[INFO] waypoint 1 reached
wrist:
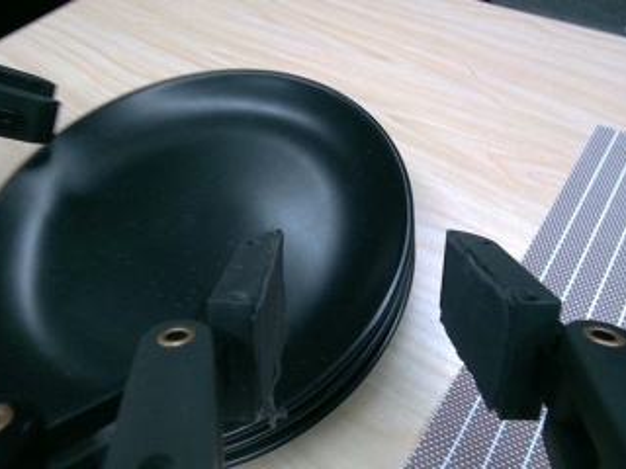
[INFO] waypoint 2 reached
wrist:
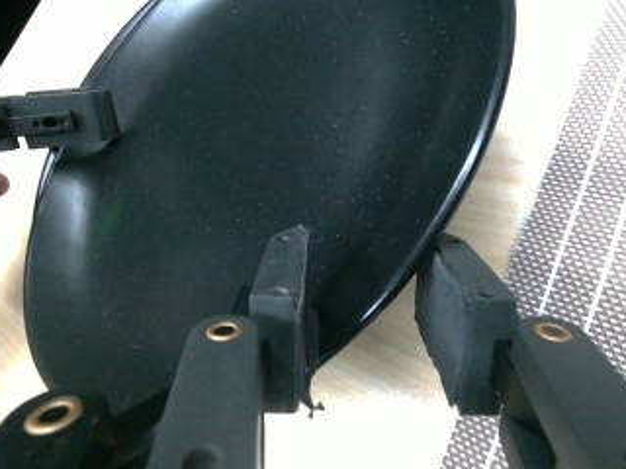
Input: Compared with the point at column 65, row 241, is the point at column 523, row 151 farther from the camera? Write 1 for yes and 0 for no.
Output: 0
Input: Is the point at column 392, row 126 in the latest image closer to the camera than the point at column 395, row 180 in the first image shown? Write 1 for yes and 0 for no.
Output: 1
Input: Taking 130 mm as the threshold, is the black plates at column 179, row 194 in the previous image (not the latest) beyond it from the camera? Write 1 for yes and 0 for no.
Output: 1
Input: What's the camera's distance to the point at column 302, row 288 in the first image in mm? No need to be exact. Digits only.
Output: 211
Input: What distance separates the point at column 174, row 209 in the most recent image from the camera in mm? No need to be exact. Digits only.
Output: 192
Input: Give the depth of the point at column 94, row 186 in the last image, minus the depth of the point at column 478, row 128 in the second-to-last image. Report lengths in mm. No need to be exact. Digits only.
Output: -61
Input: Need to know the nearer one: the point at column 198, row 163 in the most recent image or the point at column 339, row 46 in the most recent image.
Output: point at column 339, row 46 in the most recent image
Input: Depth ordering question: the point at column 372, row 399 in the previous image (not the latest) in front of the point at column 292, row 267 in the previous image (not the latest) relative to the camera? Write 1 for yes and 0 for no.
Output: 1
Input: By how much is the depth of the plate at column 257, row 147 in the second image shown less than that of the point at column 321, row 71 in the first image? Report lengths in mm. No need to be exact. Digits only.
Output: 153
